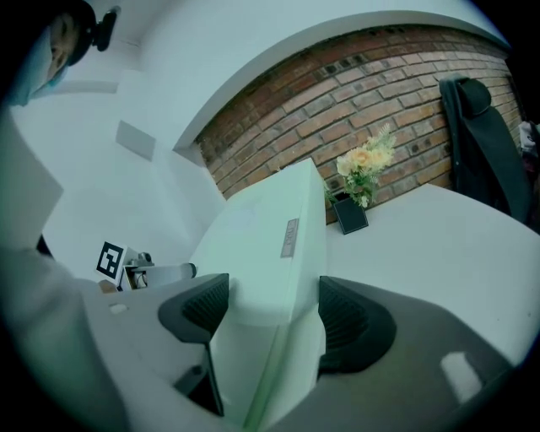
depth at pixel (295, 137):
44.4 cm
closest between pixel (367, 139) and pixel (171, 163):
Pixel (367, 139)
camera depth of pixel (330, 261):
32.5 cm
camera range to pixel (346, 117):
35.7 cm
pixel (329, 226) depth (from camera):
49.5 cm
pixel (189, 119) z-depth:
39.4 cm
